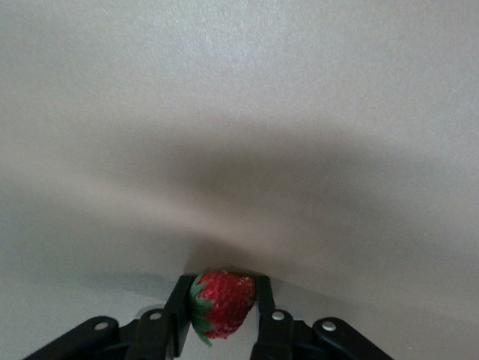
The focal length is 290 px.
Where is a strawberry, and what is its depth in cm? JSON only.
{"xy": [221, 295], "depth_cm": 13.3}
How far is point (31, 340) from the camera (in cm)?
17.5
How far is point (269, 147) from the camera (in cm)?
13.5
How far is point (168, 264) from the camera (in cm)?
15.5
